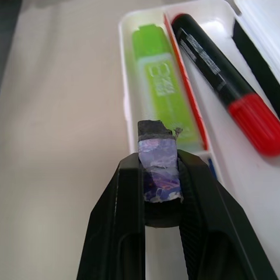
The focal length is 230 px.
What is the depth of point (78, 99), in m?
0.176
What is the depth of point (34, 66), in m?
0.203
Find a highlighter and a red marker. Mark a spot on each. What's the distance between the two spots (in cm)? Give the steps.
Highlighter: at (159, 81), depth ≈ 15.2 cm
Red marker: at (230, 75), depth ≈ 14.3 cm
Gap across the image ≈ 4.4 cm
Depth gap = 15.2 − 14.3 = 0.9 cm
Distance = √(gap across the image² + depth gap²) = √(4.4² + 0.9²) = 4.5 cm
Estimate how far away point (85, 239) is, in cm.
6.1
